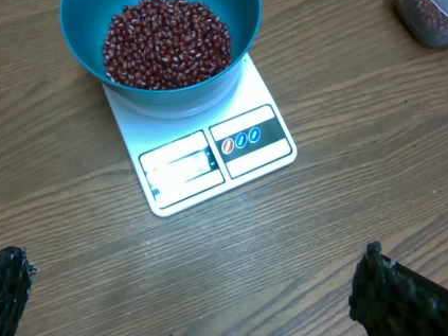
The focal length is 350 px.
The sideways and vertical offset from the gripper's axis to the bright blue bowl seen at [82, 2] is 101 mm left and 53 mm up.
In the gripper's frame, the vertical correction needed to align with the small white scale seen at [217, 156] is 81 mm down.
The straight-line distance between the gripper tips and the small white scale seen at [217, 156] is 236 mm.
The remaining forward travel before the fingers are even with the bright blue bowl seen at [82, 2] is 256 mm.
